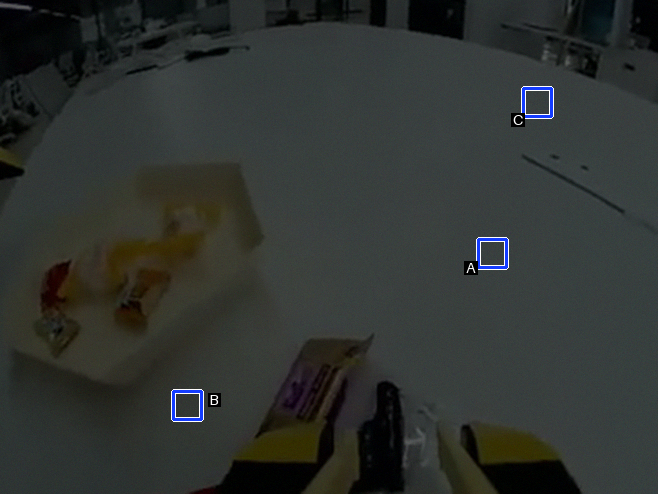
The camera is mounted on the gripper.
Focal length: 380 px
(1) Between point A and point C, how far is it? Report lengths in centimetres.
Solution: 42.1cm
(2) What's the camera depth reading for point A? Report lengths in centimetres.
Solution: 23.7cm
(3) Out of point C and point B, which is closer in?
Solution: point B
